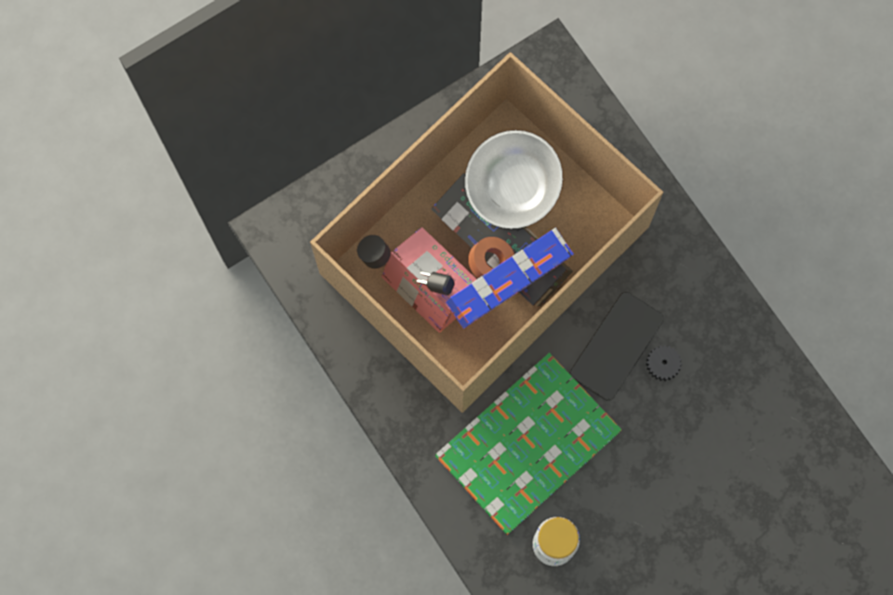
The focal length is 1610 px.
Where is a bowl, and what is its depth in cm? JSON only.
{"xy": [513, 179], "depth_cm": 234.9}
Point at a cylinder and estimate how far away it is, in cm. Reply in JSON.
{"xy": [373, 251], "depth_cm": 231.1}
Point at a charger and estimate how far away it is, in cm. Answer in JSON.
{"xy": [439, 283], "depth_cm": 227.6}
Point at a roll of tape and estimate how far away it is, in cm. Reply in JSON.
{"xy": [487, 246], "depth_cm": 231.1}
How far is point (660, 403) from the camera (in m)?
2.367
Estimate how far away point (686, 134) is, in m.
3.438
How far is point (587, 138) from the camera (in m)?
2.328
